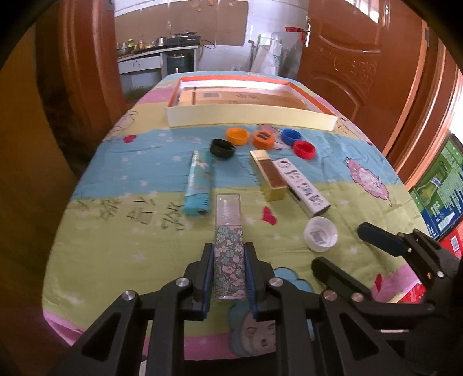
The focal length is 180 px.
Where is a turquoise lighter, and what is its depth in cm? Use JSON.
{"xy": [196, 185], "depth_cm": 16.0}
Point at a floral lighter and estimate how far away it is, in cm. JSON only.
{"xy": [228, 255], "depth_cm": 10.8}
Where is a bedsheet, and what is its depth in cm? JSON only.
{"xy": [115, 219], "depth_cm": 14.0}
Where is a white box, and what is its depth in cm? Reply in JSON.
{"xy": [300, 185], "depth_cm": 16.8}
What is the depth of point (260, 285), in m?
0.078
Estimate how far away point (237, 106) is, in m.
0.234
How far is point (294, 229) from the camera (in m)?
0.150
